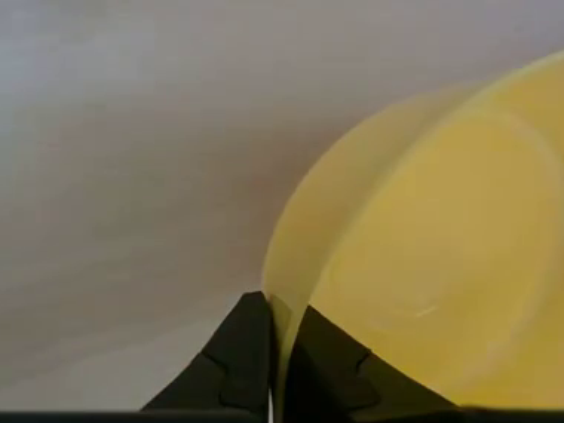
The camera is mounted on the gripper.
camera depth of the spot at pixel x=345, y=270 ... 5.2 inches
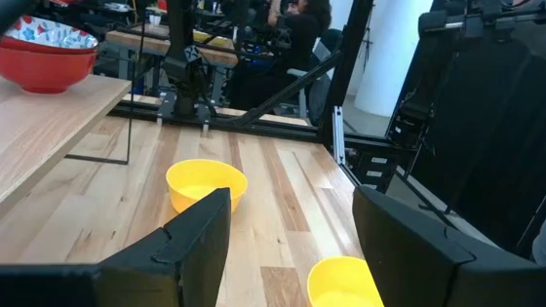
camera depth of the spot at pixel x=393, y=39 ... 139.2 inches
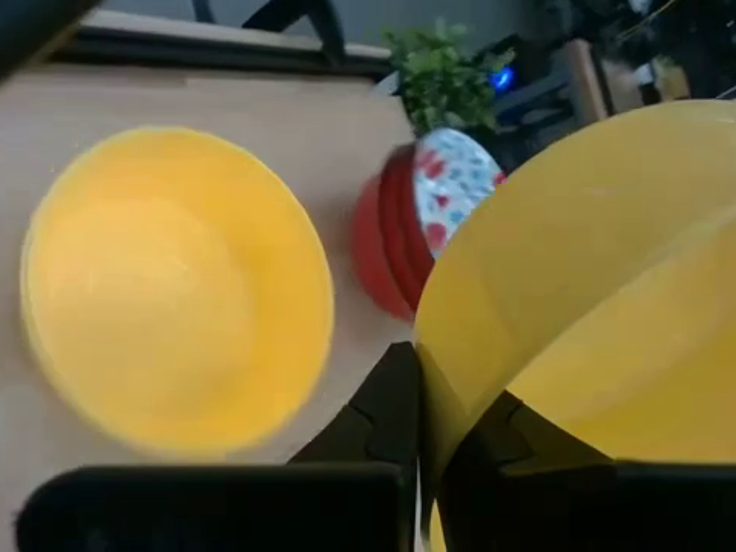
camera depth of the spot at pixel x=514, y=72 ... 81.8 inches
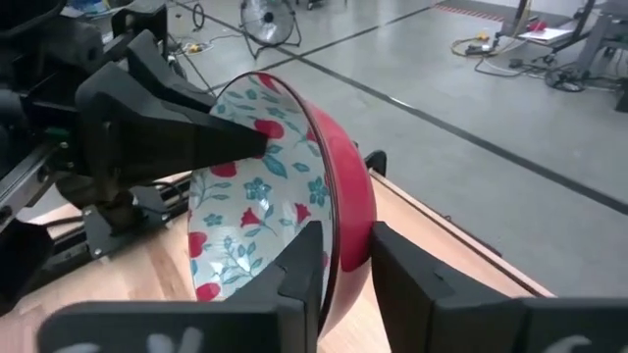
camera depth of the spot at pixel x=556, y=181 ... 65.5 inches
